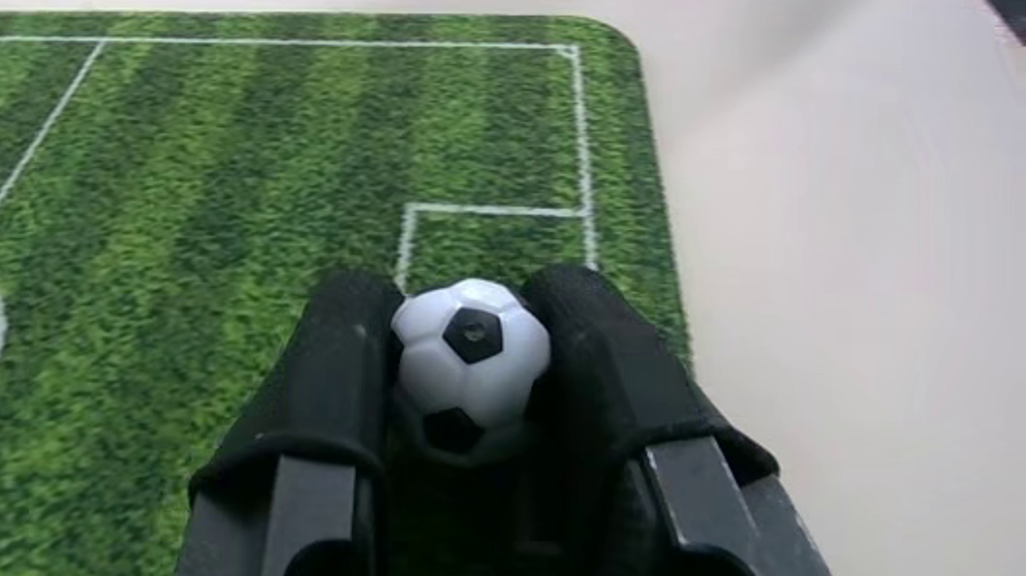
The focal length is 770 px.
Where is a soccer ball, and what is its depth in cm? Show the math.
Position in the image: (474, 358)
Opposite edges: (469, 279), (473, 464)
Size in the image = sqrt((473 - 469)**2 + (464 - 279)**2) = 185 px
Real size ~ 2.1 cm
Depth = focal length * real size / size in the image = 770 * 2.1 / 185 = 8.7 cm
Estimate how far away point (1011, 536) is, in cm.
8.7
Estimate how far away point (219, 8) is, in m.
0.187
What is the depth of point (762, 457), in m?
0.064
